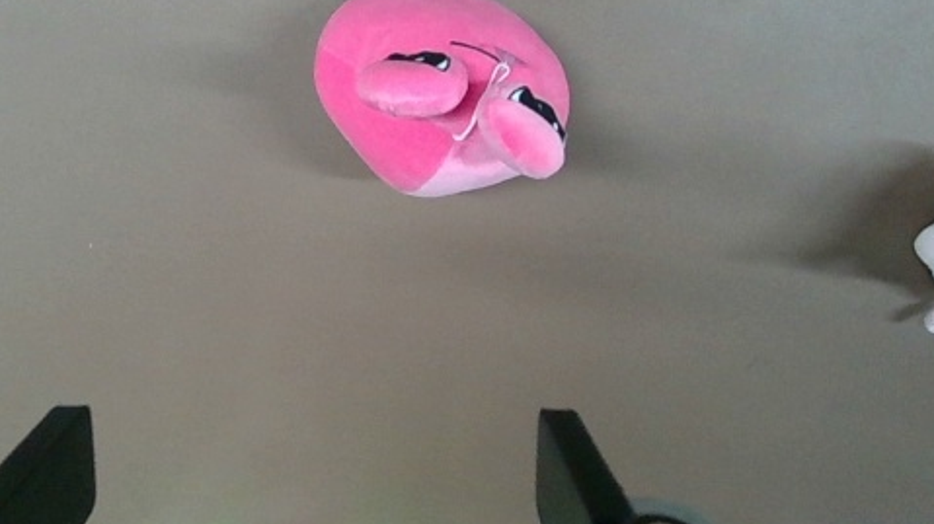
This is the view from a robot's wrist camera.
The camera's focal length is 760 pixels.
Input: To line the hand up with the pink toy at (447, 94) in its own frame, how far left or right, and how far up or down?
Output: Right by 0.054 meters and up by 0.082 meters
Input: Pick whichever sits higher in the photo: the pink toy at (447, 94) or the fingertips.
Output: The pink toy at (447, 94)
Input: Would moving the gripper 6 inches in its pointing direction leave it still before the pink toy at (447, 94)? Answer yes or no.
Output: Yes
